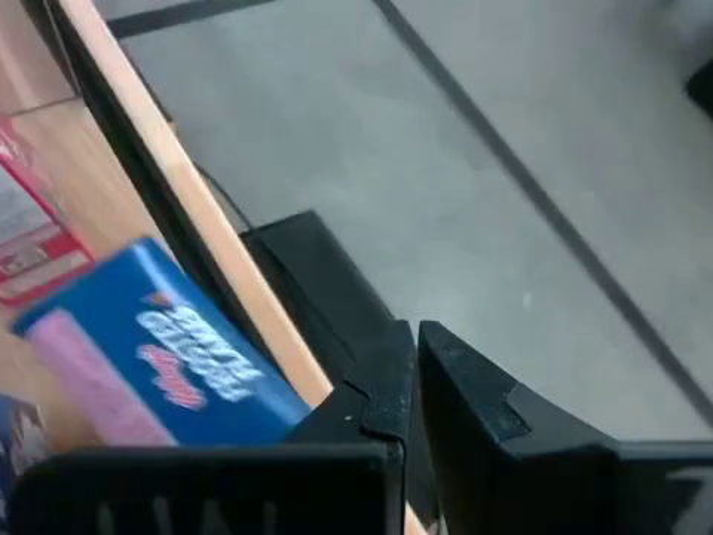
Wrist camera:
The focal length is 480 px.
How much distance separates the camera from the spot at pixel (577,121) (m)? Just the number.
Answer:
1.654
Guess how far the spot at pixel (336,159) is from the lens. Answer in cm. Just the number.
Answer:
135.0
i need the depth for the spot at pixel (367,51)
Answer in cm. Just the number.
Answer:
153.9
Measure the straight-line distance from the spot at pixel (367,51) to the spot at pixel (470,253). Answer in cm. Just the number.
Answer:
73.8
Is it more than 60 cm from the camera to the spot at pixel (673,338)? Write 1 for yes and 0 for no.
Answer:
1
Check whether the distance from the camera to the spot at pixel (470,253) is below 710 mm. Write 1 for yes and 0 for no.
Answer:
0
